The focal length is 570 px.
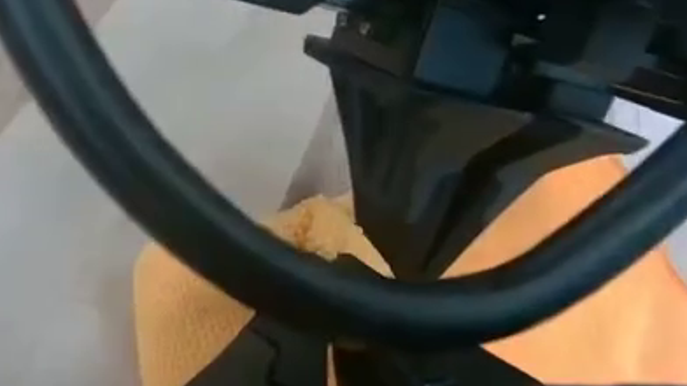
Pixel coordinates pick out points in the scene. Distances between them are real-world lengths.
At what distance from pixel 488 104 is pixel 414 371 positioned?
3.06 inches

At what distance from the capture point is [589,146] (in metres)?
0.141

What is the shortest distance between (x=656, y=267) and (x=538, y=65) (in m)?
0.157

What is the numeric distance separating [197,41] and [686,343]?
0.219m

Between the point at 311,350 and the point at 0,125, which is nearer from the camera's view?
the point at 311,350

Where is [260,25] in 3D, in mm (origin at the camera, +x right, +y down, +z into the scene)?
(-33, -67, 222)

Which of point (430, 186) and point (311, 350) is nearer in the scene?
point (311, 350)

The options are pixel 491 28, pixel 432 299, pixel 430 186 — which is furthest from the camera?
pixel 430 186

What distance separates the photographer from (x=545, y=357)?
20.3 centimetres

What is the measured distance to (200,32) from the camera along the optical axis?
8.17 inches

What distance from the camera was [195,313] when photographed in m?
0.154

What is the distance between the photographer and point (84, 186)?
0.163m

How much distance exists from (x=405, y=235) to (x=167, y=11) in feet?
0.411

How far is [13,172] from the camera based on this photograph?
15.5cm

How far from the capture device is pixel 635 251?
2.62 inches

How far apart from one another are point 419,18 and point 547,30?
2.9 centimetres

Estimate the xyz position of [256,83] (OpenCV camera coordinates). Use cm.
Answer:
(-3.3, -4.1, 20.8)

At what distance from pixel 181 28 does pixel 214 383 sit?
0.173m

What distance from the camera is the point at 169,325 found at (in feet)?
0.495

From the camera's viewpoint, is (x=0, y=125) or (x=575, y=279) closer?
(x=575, y=279)

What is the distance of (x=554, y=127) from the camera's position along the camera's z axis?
0.136 metres

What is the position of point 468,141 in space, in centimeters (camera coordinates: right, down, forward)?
(2.9, -1.2, 13.7)

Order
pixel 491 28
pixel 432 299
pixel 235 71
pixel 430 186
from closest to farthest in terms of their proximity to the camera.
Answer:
pixel 432 299
pixel 491 28
pixel 430 186
pixel 235 71
